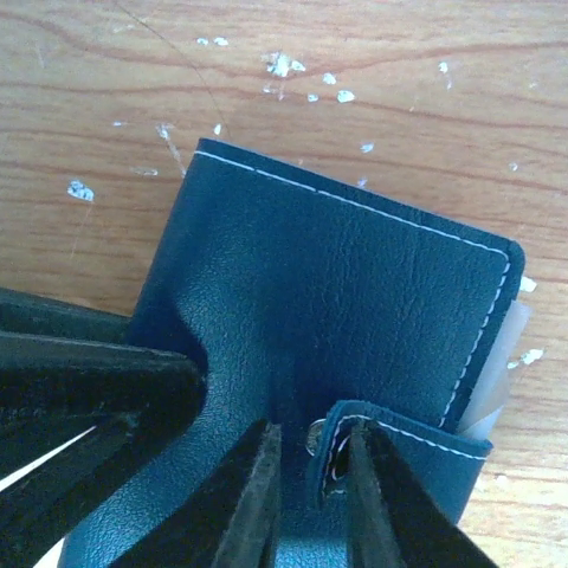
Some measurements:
Prompt: How close are the fingertips to the leather near (x=316, y=292), distance-wise (millimeters)? Just the number.
Response: 31

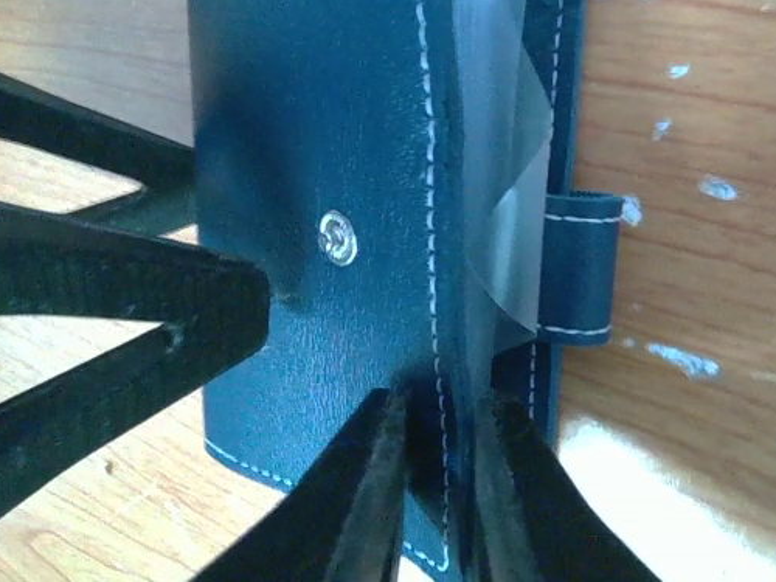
Prompt: How close are the fingertips to the card holder near (x=331, y=92), distance-wise (millimeters)? Just the number.
Response: 53

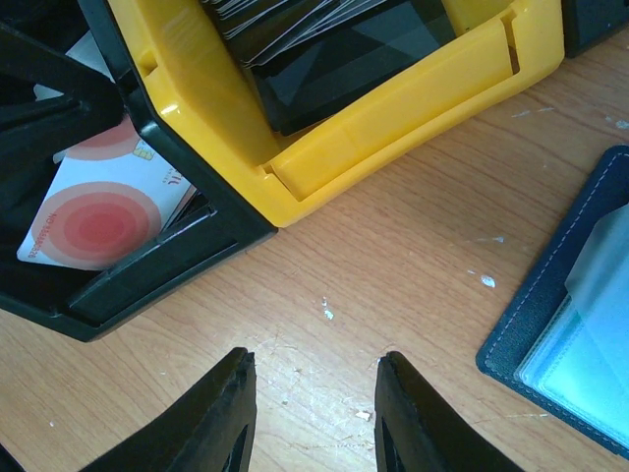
Prompt: How close are the fingertips to the card holder near (x=541, y=295), distance-wise (millimeters)? Just the number.
Response: 106

